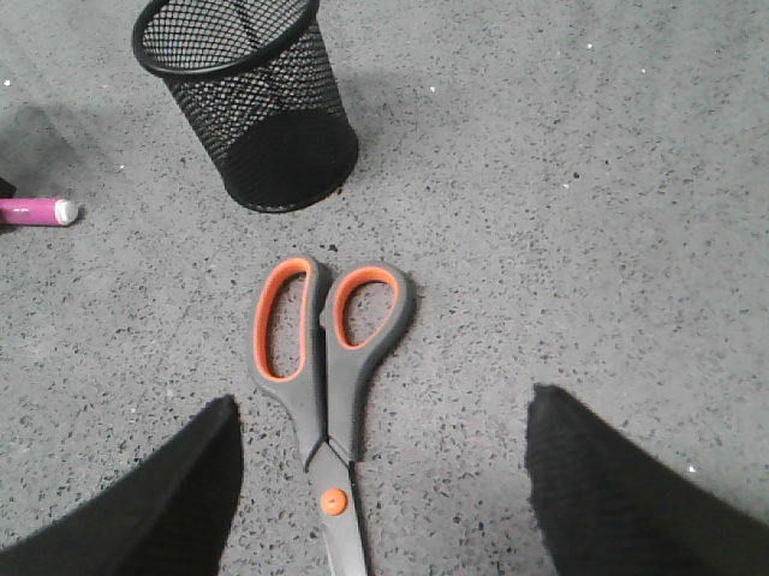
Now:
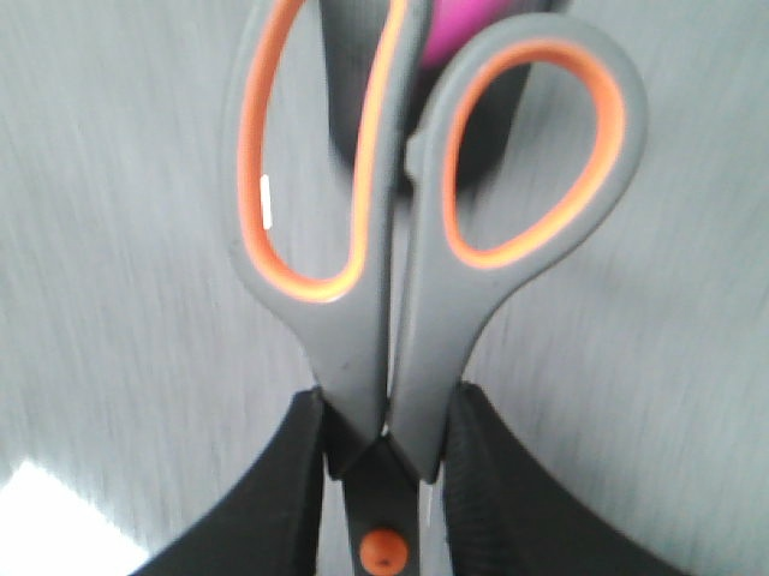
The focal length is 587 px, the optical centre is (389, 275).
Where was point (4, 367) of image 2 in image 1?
[3, 392]
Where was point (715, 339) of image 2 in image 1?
[548, 196]
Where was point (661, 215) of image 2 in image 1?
[489, 128]
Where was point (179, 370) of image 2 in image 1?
[135, 352]
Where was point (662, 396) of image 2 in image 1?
[514, 249]
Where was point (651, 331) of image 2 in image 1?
[497, 208]
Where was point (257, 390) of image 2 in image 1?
[197, 346]
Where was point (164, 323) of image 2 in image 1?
[118, 324]
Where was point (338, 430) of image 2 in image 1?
moved
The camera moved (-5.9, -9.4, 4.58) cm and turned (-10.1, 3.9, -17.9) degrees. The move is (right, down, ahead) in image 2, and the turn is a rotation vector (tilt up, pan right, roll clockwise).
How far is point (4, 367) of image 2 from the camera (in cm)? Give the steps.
In image 1: (3, 392)
Lens distortion: small
With the camera's turn undone = (3, 392) rotated by (10.1, -3.9, 17.9) degrees = (-58, 156)
Parallax in y = 156 - 367 = -211 px
Pixels from centre = 156 - 275 = -119 px
Depth = (focal length * move down - pixels from centre * move ahead) / parallax = (587 * (-9.4) - (-119) * 4.58) / (-211) = (-5517.8 - (-545.02)) / (-211) = -4972.78 / (-211) = 23.6 cm
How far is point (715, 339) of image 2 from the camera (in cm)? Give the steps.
In image 1: (548, 196)
Lens distortion: small
With the camera's turn undone = (548, 196) rotated by (10.1, -3.9, 17.9) degrees = (544, 139)
Parallax in y = 139 - 339 = -200 px
Pixels from centre = 139 - 275 = -136 px
Depth = (focal length * move down - pixels from centre * move ahead) / parallax = (587 * (-9.4) - (-136) * 4.58) / (-200) = (-5517.8 - (-622.88)) / (-200) = -4894.92 / (-200) = 24.5 cm
